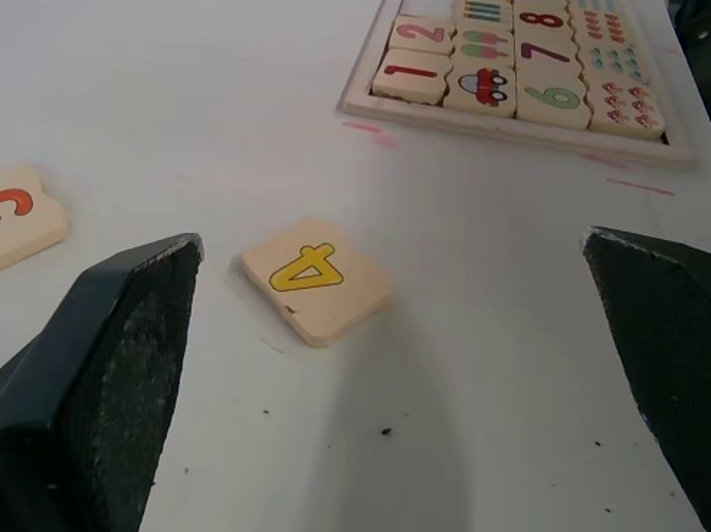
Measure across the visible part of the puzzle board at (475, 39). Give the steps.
True span ≈ 12.7 cm
Edge pixels: (373, 24), (653, 67)
Span in pixels = √((653 − 373)² + (67 − 24)²) = 283 px
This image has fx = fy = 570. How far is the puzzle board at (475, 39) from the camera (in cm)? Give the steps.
Distance from the camera = focal length × true span ÷ span in pixels = 570 × 12.7 ÷ 283 = 25.6 cm
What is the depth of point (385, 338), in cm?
14.3
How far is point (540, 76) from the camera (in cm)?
23.2
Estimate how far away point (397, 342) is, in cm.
14.2
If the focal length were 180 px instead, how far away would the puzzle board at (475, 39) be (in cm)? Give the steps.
Distance from the camera = focal length × true span ÷ span in pixels = 180 × 12.7 ÷ 283 = 8.1 cm
